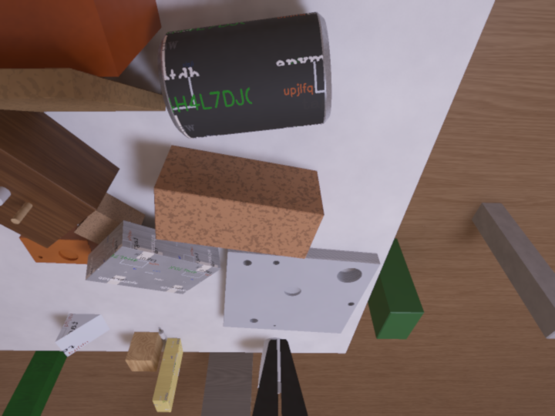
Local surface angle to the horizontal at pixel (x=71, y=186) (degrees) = 90 deg
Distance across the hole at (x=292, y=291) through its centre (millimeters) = 24 mm
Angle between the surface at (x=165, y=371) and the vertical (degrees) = 0 deg
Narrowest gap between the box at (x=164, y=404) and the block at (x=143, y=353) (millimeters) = 11 mm
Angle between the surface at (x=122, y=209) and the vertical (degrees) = 0 deg
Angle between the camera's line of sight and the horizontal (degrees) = 47 deg
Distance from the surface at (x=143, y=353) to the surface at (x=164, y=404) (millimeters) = 85 mm
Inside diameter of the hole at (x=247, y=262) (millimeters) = 12 mm
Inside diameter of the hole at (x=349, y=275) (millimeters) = 33 mm
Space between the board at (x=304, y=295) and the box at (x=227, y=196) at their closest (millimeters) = 58 mm
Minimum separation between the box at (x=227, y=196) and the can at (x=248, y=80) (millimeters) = 42 mm
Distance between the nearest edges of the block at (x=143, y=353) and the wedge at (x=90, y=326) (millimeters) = 40 mm
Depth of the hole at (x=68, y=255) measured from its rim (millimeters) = 3 mm
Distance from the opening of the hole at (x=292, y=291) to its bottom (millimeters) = 4 mm
